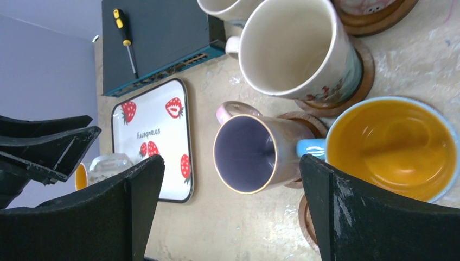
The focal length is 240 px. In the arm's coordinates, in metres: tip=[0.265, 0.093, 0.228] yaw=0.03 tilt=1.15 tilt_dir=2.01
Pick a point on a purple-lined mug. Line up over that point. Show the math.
Purple-lined mug: at (256, 159)
Spot straight below the gripper: (342, 157)
Offset right in the picture ≈ -0.094 m
Offset up in the picture ≈ -0.002 m
Picture right, in the arm's axes = (cos(yaw), sin(yaw)) = (cos(0.03), sin(0.03)) = (1.000, 0.030)
Picture up, in the arm's axes = (-sin(yaw), cos(yaw)) = (-0.030, 1.000)
Move = offset right × picture right + offset up × picture up = -0.094 × (1.000, 0.030) + (-0.002) × (-0.030, 1.000) = (-0.094, -0.005) m
New position = tip + move = (0.265, 0.093) + (-0.094, -0.005) = (0.171, 0.088) m
Distance to move = √((-0.094)² + (-0.005)²) = 0.094 m
Lined up before the move (within 0.02 m)? 0.094 ≥ 0.02, so no
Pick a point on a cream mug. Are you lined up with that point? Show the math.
Cream mug: at (293, 49)
Spot straight below the gripper: (342, 157)
Offset right in the picture ≈ -0.028 m
Offset up in the picture ≈ 0.130 m
Picture right, in the arm's axes = (cos(yaw), sin(yaw)) = (cos(0.03), sin(0.03)) = (1.000, 0.030)
Picture up, in the arm's axes = (-sin(yaw), cos(yaw)) = (-0.030, 1.000)
Move = offset right × picture right + offset up × picture up = -0.028 × (1.000, 0.030) + 0.130 × (-0.030, 1.000) = (-0.032, 0.129) m
New position = tip + move = (0.265, 0.093) + (-0.032, 0.129) = (0.233, 0.222) m
Distance to move = √((-0.032)² + 0.129²) = 0.133 m
Lined up (within 0.02 m)? 0.133 ≥ 0.02, so no
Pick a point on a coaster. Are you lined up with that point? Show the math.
Coaster: at (321, 110)
Spot straight below the gripper: (342, 157)
Offset right in the picture ≈ -0.019 m
Offset up in the picture ≈ 0.063 m
Picture right, in the arm's axes = (cos(yaw), sin(yaw)) = (cos(0.03), sin(0.03)) = (1.000, 0.030)
Picture up, in the arm's axes = (-sin(yaw), cos(yaw)) = (-0.030, 1.000)
Move = offset right × picture right + offset up × picture up = -0.019 × (1.000, 0.030) + 0.063 × (-0.030, 1.000) = (-0.021, 0.062) m
New position = tip + move = (0.265, 0.093) + (-0.021, 0.062) = (0.244, 0.155) m
Distance to move = √((-0.021)² + 0.062²) = 0.065 m
Lined up (within 0.02 m)? 0.065 ≥ 0.02, so no
